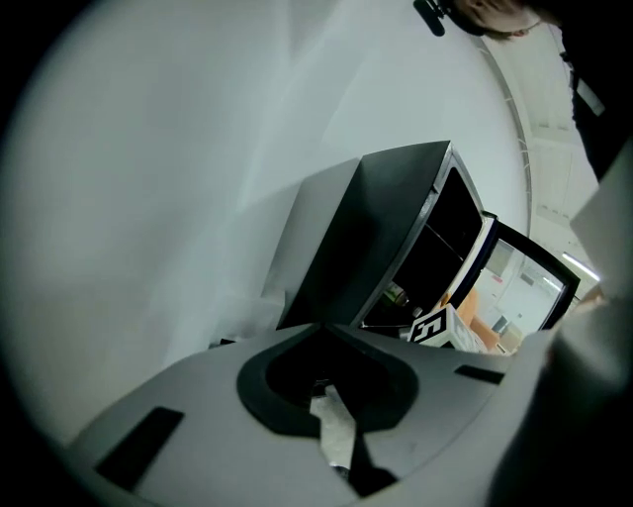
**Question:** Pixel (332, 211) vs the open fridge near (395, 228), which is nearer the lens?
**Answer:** open fridge near (395, 228)

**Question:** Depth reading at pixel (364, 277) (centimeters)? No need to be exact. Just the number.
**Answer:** 33

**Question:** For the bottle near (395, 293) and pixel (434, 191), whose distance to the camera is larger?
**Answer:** bottle near (395, 293)

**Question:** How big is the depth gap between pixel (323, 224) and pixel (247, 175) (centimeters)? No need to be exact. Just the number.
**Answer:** 21

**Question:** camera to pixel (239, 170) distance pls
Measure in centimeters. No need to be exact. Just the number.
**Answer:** 36

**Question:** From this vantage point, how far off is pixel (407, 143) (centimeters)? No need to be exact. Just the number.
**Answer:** 51

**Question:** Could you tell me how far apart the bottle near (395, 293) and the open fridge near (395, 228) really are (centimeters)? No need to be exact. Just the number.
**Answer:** 35

